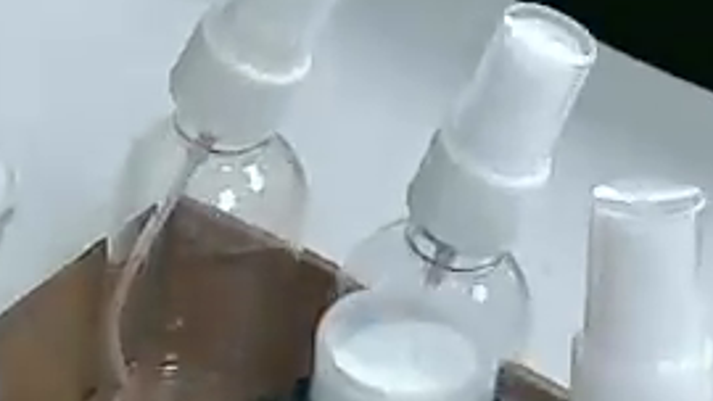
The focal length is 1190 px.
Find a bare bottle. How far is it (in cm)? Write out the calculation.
Position in the image: (212, 193)
Edge pixels: (118, 188), (304, 213)
Size in the image = sqrt((304 - 118)^2 + (213 - 188)^2) = 188 px
Real size ≈ 4.0 cm
Depth = focal length * real size / size in the image = 1190 * 4.0 / 188 = 25.3 cm
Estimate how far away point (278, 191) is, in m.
0.242
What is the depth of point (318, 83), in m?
0.443
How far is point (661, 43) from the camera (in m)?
0.588
